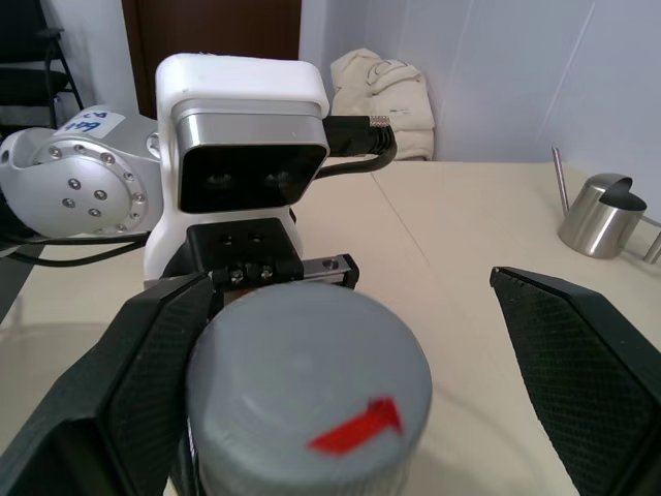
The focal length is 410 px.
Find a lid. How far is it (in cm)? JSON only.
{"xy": [309, 393], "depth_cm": 6.9}
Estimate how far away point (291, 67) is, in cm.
11.2
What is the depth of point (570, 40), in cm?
73.1
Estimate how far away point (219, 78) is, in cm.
10.4
